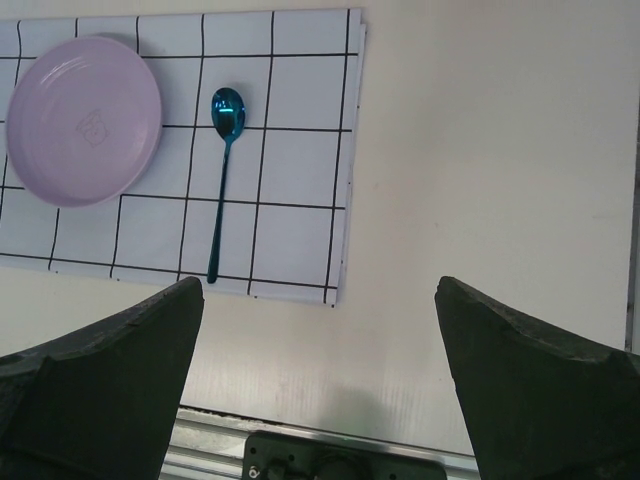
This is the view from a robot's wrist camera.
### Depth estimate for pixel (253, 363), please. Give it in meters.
0.410m, roughly.

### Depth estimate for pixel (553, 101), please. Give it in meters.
0.376m, roughly.

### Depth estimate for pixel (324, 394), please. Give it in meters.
0.396m, roughly.

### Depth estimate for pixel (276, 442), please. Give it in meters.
0.397m, roughly.

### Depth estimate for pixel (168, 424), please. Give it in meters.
0.116m, roughly.

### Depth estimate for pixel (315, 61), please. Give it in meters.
0.419m, roughly.

